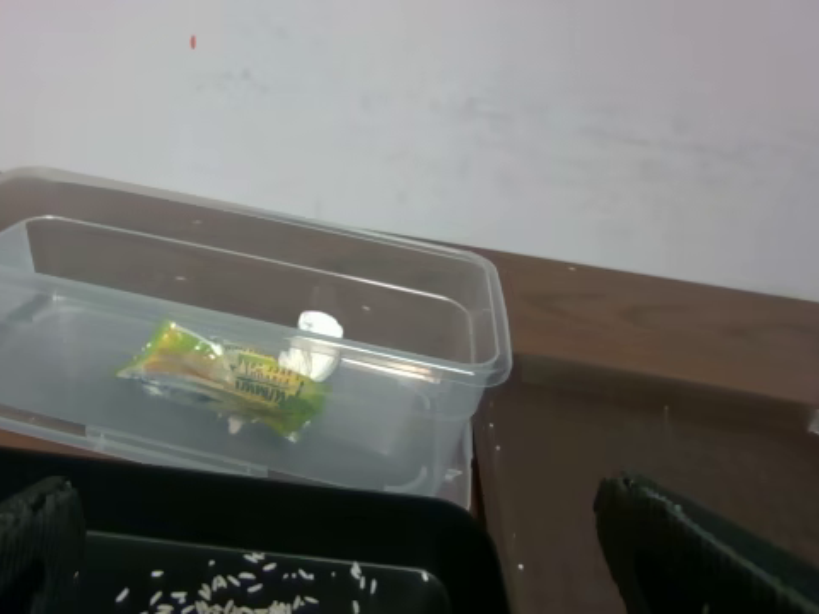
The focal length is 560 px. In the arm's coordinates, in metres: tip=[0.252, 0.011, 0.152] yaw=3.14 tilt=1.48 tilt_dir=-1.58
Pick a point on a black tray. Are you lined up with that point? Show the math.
Black tray: at (297, 522)
Where the gripper would land, going straight down: below the image
Offset right in the image ≈ 0.005 m
Offset up in the image ≈ 0.109 m
Image right, in the arm's axes = (cos(yaw), sin(yaw)) = (cos(3.14), sin(3.14)) = (-1.000, 0.002)
Image up, in the arm's axes = (-sin(yaw), cos(yaw)) = (-0.002, -1.000)
Move = offset right × image right + offset up × image up = 0.005 × (-1.000, 0.002) + 0.109 × (-0.002, -1.000) = (-0.005, -0.109) m
Goal = tip + move = (0.252, 0.011) + (-0.005, -0.109) = (0.247, -0.098) m
Distance to move = √((-0.005)² + (-0.109)²) = 0.109 m
Lined up (within 0.02 m)? 0.109 ≥ 0.02, so no
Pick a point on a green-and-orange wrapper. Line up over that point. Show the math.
Green-and-orange wrapper: at (227, 376)
Where the gripper would land, going straight down: below the image
Offset right in the image ≈ -0.038 m
Offset up in the image ≈ 0.154 m
Image right, in the arm's axes = (cos(yaw), sin(yaw)) = (cos(3.14), sin(3.14)) = (-1.000, 0.002)
Image up, in the arm's axes = (-sin(yaw), cos(yaw)) = (-0.002, -1.000)
Move = offset right × image right + offset up × image up = -0.038 × (-1.000, 0.002) + 0.154 × (-0.002, -1.000) = (0.038, -0.154) m
Goal = tip + move = (0.252, 0.011) + (0.038, -0.154) = (0.290, -0.143) m
Distance to move = √(0.038² + (-0.154)²) = 0.159 m
Lined up before moving (within 0.02 m)? 0.159 ≥ 0.02, so no
